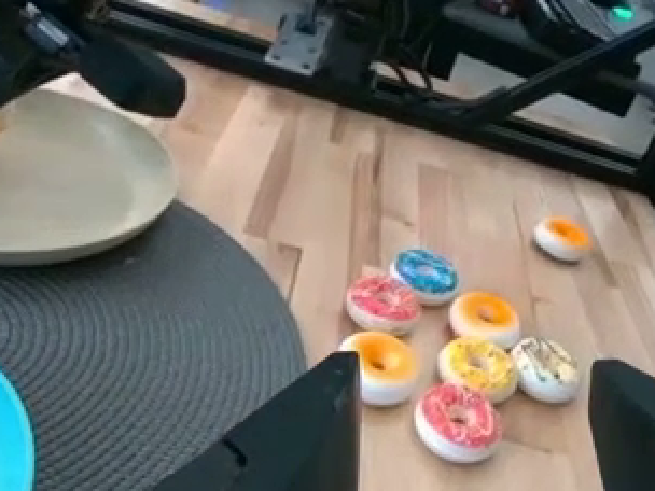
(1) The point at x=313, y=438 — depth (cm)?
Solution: From where the picture was taken, the point at x=313, y=438 is about 7.5 centimeters away.
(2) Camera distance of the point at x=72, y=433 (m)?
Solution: The z-distance from the camera to the point at x=72, y=433 is 0.323 meters.
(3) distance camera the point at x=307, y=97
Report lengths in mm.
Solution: The point at x=307, y=97 is at a depth of 676 millimeters.
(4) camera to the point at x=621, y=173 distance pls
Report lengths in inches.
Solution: In this image, the depth of the point at x=621, y=173 is roughly 27.8 inches.
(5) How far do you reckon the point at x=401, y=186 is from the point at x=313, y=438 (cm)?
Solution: In the real scene, the point at x=401, y=186 and the point at x=313, y=438 are separated by 51.7 centimeters, point to point.
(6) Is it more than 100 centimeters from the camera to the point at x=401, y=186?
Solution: no
